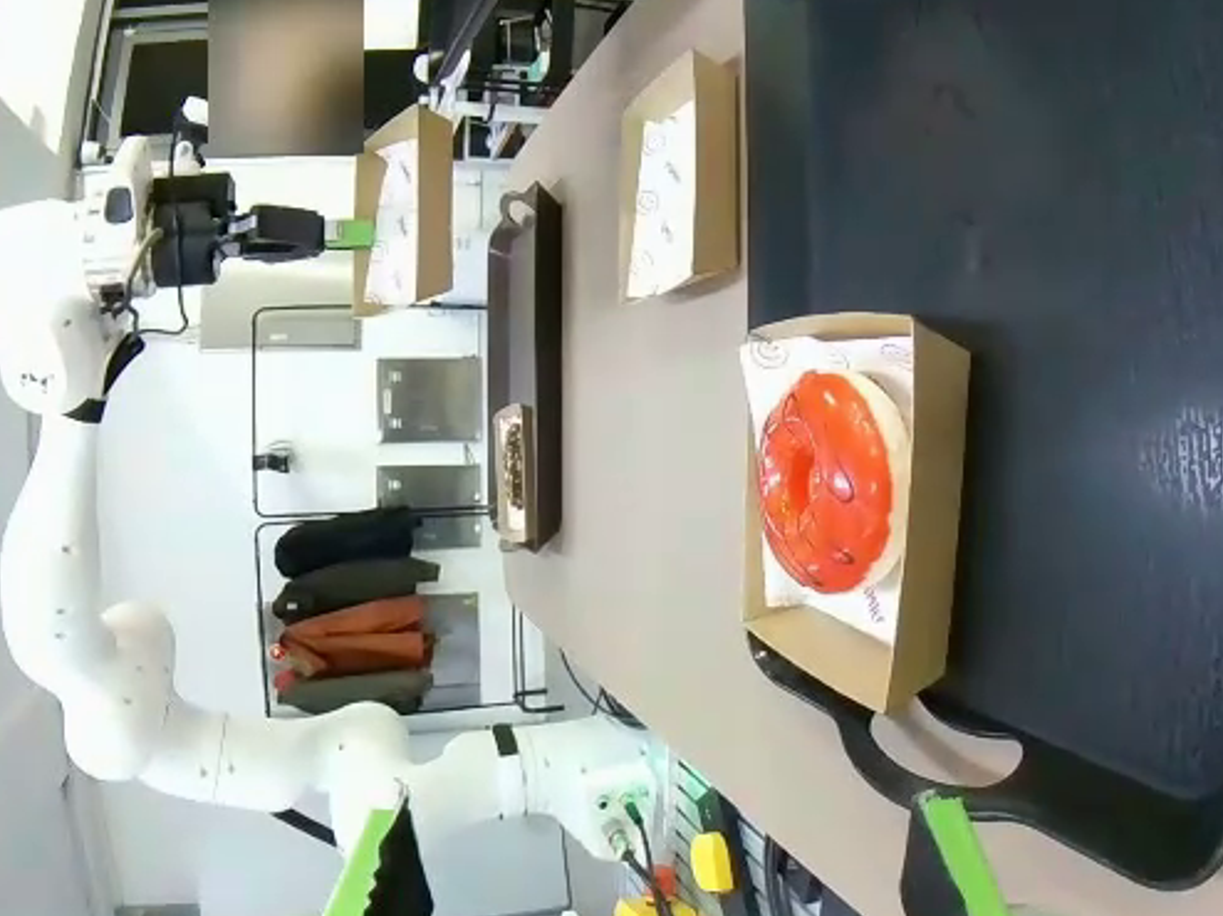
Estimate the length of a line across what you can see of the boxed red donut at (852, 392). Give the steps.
True size ~ 15.2 cm
Edges: (855, 315), (855, 699)
Size in pixels = 699 - 315 = 384 px
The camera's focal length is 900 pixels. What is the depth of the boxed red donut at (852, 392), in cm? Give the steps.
Depth = focal length * true size / size in pixels = 900 * 15.2 / 384 = 35.6 cm
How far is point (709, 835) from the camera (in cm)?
87.8
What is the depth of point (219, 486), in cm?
399.3
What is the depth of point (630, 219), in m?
0.617
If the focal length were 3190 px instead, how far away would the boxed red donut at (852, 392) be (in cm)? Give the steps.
Depth = focal length * true size / size in pixels = 3190 * 15.2 / 384 = 126.3 cm
